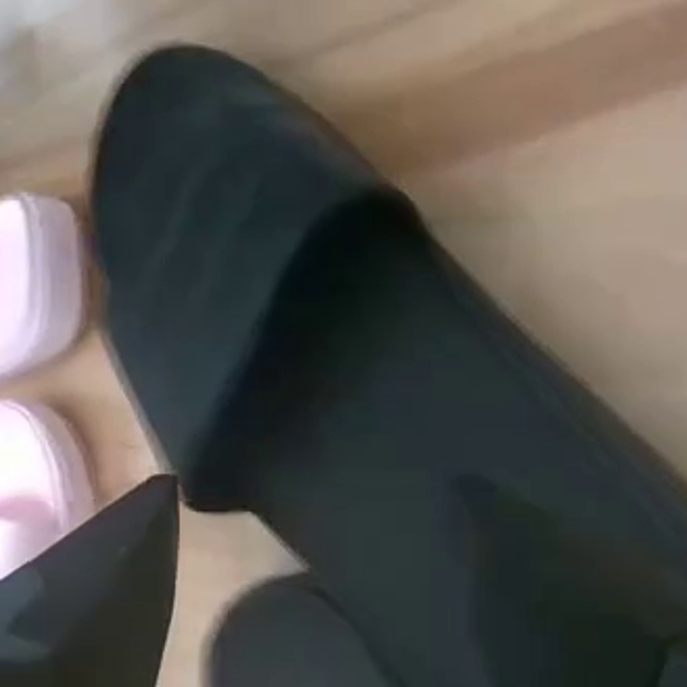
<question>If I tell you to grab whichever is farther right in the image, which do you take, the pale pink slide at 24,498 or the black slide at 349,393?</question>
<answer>The black slide</answer>
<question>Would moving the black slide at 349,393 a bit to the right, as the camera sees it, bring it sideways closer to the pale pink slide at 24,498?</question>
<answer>No</answer>
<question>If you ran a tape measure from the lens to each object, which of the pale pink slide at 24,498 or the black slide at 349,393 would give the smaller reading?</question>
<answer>The black slide</answer>
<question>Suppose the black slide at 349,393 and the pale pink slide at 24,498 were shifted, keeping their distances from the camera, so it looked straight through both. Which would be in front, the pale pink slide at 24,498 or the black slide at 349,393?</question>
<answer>The black slide</answer>
